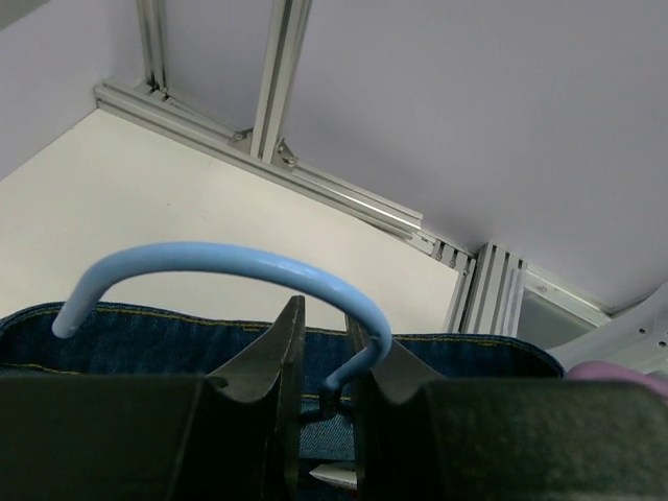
The depth of the point at (594, 65) is 498 mm.
Of the point at (276, 159) and the point at (38, 236), the one with the larger depth is the point at (276, 159).
Along the optical axis, the point at (396, 197) is offset behind the point at (559, 27) by 304 mm.
